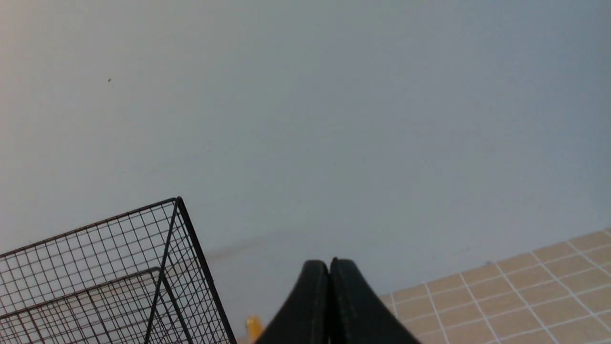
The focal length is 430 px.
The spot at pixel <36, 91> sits 542 mm from the camera.
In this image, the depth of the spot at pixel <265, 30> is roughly 518 mm.
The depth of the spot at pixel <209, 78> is 535 mm.
